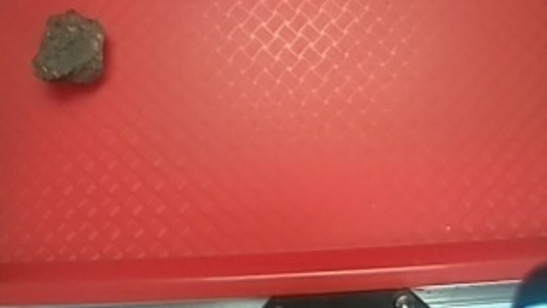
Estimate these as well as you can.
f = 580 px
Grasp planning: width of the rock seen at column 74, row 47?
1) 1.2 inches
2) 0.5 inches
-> 1
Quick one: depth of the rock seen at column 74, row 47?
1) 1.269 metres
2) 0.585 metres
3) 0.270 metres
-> 3
